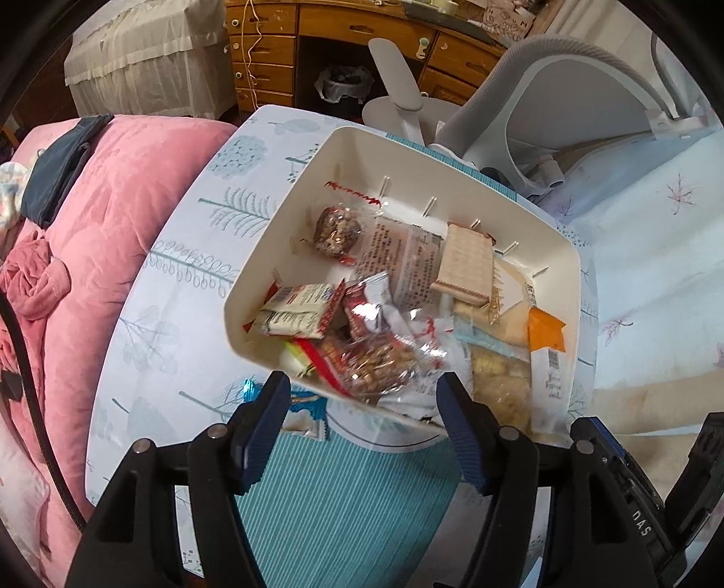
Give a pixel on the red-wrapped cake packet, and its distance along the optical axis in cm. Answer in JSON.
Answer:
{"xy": [375, 362], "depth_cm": 20.4}

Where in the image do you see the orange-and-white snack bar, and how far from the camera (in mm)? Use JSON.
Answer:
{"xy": [548, 362], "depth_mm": 205}

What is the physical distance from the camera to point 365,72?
1058 millimetres

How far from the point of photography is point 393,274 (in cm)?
24.9

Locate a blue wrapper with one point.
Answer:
(253, 389)

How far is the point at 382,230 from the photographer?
10.42 inches

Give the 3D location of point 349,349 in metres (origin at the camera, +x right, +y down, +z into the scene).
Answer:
(-0.009, 0.033, 0.211)

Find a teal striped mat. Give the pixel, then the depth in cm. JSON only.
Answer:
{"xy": [343, 510], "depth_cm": 22.6}

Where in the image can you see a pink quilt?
(113,194)

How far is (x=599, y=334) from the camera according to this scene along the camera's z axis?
33.5 cm

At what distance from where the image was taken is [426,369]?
20.8cm

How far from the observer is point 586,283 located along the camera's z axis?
359mm

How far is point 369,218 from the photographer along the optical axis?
27.0 centimetres

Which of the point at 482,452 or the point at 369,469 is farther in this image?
the point at 369,469

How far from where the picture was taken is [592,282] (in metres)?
0.364

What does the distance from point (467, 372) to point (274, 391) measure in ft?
0.559

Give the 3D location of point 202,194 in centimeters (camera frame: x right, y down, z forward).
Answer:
(-20.4, -14.4, 29.5)

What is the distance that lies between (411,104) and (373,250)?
0.337m

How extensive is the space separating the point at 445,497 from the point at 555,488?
23.8 centimetres

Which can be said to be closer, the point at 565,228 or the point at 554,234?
the point at 554,234

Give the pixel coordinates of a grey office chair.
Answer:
(566, 99)

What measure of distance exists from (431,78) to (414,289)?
0.948 meters

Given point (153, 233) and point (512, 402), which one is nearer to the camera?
point (512, 402)
